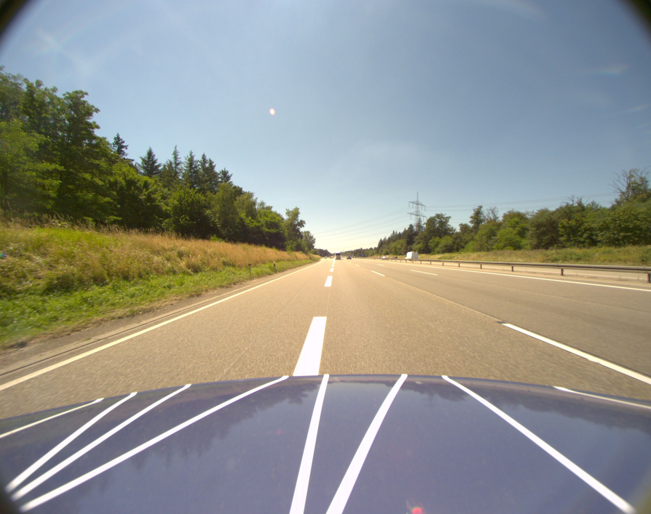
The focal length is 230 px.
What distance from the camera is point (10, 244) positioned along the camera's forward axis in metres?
6.59

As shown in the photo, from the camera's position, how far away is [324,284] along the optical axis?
1328cm

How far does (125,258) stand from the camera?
30.0 ft

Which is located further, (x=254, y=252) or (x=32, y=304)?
(x=254, y=252)

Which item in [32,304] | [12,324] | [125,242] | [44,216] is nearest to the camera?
[12,324]

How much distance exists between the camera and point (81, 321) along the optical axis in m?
5.54

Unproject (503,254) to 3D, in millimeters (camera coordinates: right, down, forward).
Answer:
(38951, -551, 50340)

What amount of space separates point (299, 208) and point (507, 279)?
68.8 m

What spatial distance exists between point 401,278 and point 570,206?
69.4 metres

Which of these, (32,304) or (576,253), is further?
(576,253)

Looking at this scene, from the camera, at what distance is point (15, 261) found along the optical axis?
20.4 feet

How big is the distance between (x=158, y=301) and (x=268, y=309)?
3824 millimetres

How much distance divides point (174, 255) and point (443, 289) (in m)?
13.5

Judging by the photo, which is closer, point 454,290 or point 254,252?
point 454,290

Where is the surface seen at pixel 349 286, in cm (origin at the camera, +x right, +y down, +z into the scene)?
(122, 154, 1188)

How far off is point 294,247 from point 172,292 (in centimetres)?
6161

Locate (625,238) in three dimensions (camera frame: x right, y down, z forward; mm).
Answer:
(52387, -3285, 40023)

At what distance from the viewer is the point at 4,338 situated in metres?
4.29

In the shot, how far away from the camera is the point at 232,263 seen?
17.6 meters

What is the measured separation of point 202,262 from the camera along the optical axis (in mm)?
13809

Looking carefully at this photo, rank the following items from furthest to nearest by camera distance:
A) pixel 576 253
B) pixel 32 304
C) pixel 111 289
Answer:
1. pixel 576 253
2. pixel 111 289
3. pixel 32 304

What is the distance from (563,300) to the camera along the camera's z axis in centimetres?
732

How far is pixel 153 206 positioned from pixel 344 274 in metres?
27.6
